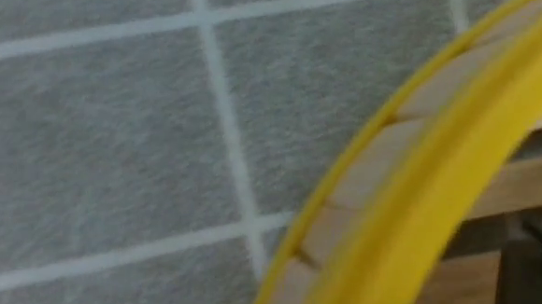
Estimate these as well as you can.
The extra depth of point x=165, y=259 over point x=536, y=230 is 25 mm.
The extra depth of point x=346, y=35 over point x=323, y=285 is 62 mm.
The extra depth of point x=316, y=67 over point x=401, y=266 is 66 mm.
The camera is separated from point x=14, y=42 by 152 mm.
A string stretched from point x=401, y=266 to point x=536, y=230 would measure 47 mm.
